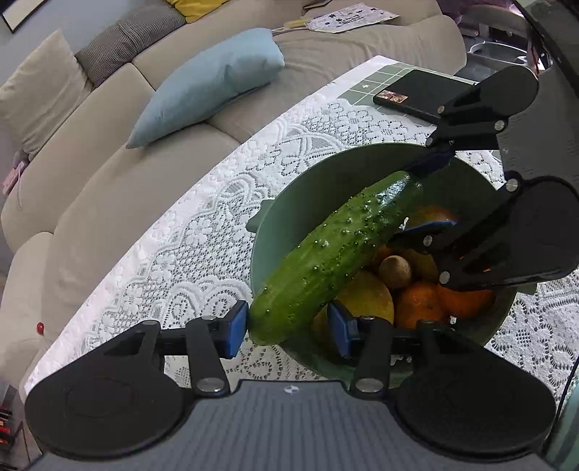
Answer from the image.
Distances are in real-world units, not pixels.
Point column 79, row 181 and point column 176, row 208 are 80.5 centimetres apart.
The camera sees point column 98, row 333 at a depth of 34.8 centimetres.
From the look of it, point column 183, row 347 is 8.8 centimetres from the camera.
